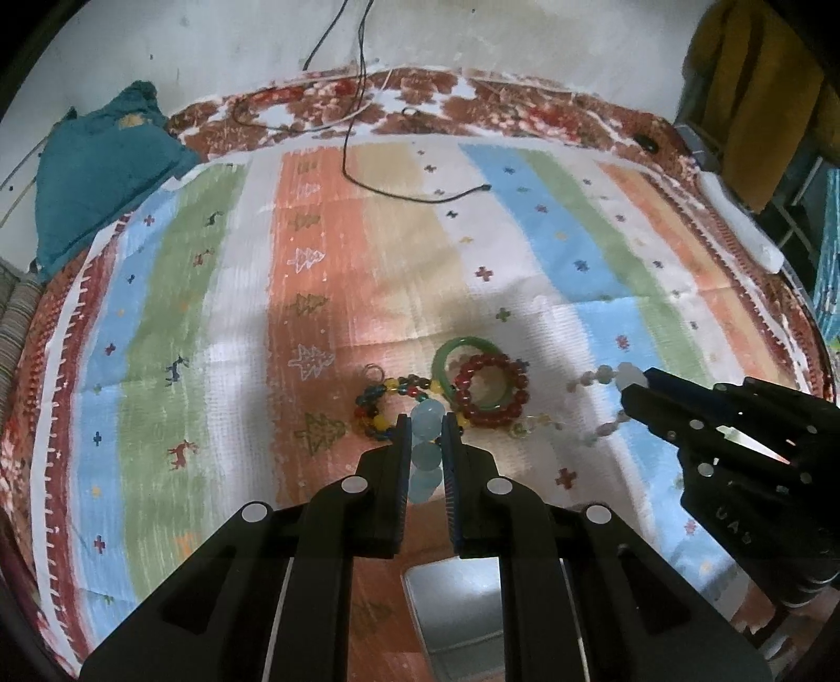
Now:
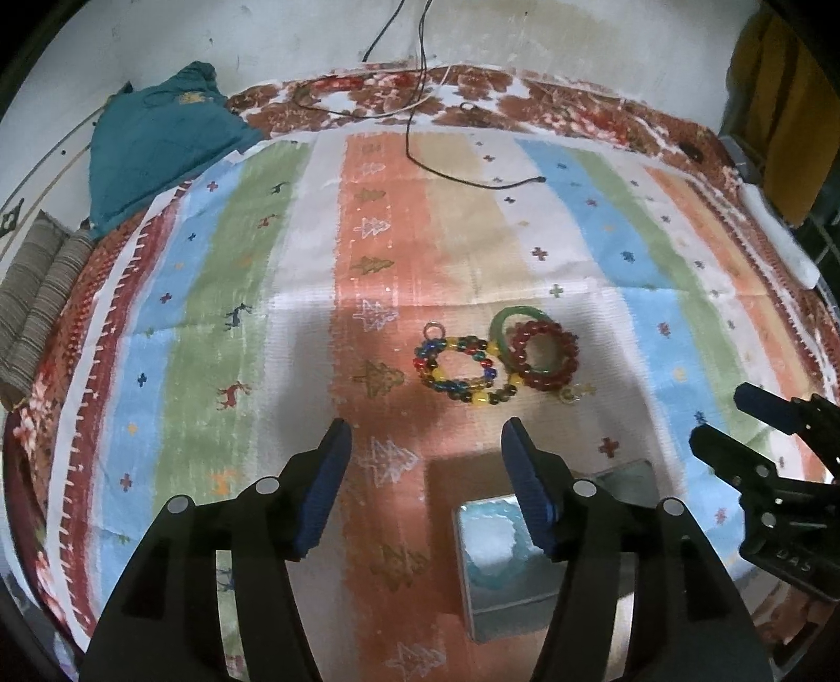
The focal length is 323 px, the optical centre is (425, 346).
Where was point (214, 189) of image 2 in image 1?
[151, 223]
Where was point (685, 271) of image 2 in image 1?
[643, 274]
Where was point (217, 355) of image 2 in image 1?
[162, 413]
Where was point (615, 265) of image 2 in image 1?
[567, 277]
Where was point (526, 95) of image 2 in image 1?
[472, 95]
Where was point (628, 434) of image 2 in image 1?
[586, 462]
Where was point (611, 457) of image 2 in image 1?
[569, 488]
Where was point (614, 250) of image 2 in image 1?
[566, 260]
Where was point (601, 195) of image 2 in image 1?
[552, 199]
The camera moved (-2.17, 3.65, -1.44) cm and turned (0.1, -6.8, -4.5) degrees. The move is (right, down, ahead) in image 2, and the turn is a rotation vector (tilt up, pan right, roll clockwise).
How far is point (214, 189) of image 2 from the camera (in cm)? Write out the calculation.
In image 1: (151, 223)
Lens distortion: too large to triangulate
Depth by eye ≈ 39.8 cm
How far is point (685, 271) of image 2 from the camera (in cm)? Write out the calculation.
In image 1: (643, 274)
Lens distortion: too large to triangulate
Depth by eye ≈ 36.8 cm
